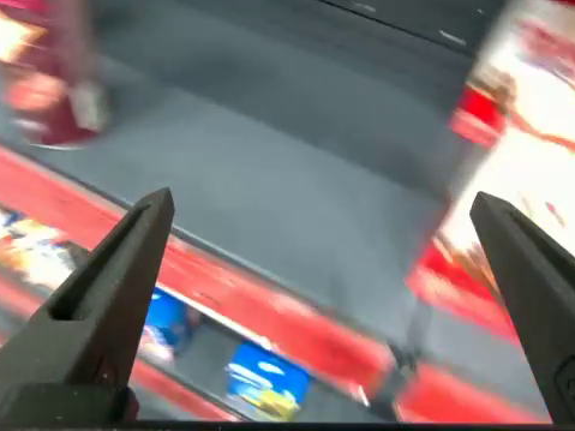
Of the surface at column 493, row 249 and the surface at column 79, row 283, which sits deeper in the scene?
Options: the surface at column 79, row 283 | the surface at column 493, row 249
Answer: the surface at column 493, row 249
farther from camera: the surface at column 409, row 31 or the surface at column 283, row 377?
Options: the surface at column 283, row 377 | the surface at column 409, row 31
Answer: the surface at column 283, row 377
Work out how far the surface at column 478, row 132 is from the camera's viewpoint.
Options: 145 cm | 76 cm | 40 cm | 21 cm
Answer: 40 cm
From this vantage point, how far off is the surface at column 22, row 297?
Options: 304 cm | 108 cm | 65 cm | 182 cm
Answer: 65 cm
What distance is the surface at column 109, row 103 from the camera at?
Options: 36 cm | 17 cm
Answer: 36 cm
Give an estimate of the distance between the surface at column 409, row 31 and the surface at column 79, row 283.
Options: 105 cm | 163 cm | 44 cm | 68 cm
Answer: 44 cm
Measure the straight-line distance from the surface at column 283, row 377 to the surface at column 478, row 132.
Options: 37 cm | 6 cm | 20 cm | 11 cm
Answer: 37 cm
